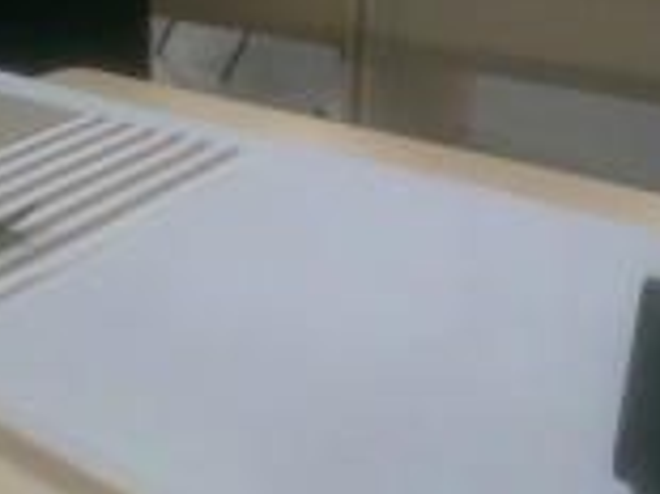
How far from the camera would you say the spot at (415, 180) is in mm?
545 millimetres
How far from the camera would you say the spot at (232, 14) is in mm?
1297 millimetres
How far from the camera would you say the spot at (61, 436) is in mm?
328 millimetres
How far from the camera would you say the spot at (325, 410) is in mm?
356 millimetres
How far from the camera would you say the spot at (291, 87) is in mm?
1312 millimetres
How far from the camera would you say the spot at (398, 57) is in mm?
1189 millimetres
